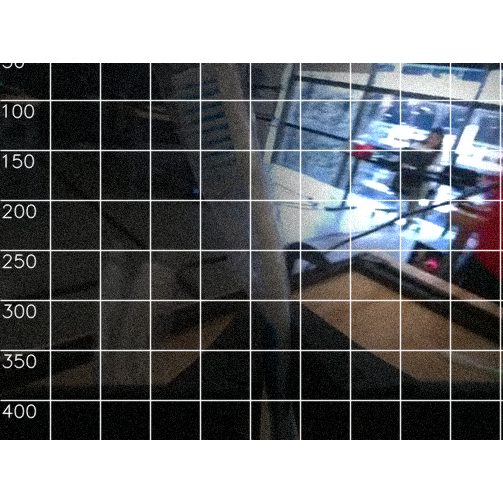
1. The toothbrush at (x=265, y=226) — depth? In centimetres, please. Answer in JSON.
{"result_cm": 8.7}
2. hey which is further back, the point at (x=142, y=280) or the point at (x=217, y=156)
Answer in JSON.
{"result": "point at (x=142, y=280)"}
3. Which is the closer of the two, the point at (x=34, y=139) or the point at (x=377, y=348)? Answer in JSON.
{"result": "point at (x=377, y=348)"}
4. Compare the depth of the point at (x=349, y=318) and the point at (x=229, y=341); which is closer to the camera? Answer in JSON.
{"result": "point at (x=229, y=341)"}
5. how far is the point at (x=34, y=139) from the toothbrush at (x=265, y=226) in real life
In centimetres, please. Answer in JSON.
{"result_cm": 302.9}
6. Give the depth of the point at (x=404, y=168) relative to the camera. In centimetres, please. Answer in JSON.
{"result_cm": 359.8}
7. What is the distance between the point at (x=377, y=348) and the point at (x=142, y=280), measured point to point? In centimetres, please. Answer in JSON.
{"result_cm": 38.6}
